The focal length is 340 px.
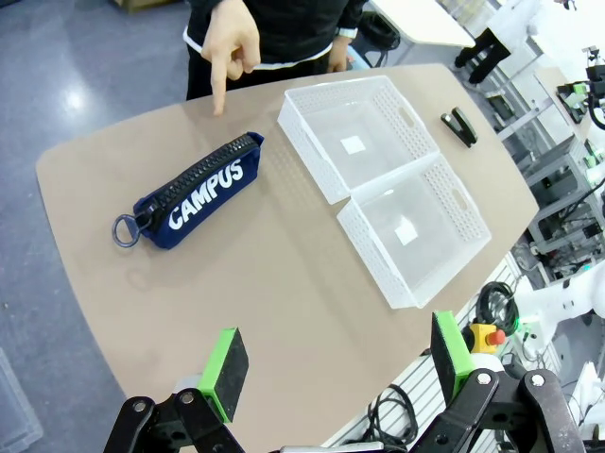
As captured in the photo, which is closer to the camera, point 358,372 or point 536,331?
point 358,372

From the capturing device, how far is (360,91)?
69.3 cm

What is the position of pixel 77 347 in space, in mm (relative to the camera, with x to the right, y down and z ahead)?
(-860, 441, 1051)

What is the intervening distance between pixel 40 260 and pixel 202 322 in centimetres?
112.7

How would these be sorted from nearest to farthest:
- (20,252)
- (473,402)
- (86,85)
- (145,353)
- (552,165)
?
(473,402) < (145,353) < (20,252) < (86,85) < (552,165)

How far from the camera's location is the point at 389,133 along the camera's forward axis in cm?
74.0

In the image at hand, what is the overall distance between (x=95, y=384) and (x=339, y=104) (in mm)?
1253

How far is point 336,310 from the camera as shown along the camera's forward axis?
1.742 feet

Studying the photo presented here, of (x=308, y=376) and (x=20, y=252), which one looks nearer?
(x=308, y=376)

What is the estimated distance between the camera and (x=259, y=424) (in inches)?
16.53

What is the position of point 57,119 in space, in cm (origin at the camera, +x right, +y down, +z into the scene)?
(-120.0, -54.8, 130.1)

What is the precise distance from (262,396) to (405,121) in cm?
61.7

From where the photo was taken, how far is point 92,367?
1.052 meters

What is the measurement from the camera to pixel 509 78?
10.407ft

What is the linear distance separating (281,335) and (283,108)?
384mm

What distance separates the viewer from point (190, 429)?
0.081 m

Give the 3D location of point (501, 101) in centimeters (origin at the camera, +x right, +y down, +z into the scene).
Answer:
(221.3, -146.0, 319.8)

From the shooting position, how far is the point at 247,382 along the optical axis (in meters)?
0.437

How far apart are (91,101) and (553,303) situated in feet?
6.791

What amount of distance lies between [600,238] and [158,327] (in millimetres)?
2810

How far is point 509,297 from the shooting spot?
883mm

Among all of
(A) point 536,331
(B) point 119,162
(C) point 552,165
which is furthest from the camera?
(C) point 552,165

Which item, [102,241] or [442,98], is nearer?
[102,241]
